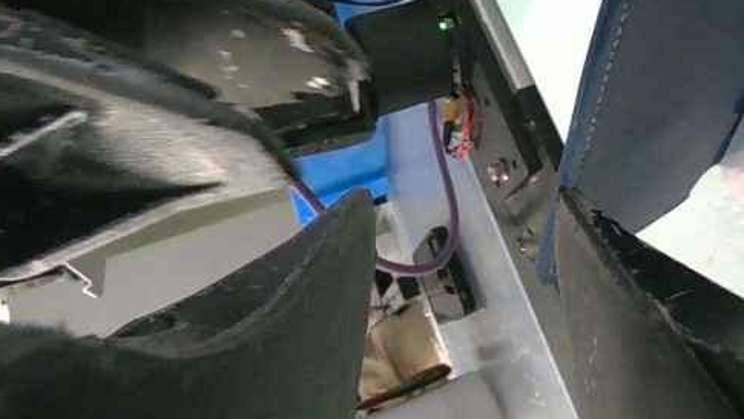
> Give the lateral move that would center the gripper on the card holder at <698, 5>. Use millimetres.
48 millimetres right
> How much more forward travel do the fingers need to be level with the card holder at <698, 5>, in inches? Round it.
1 inch
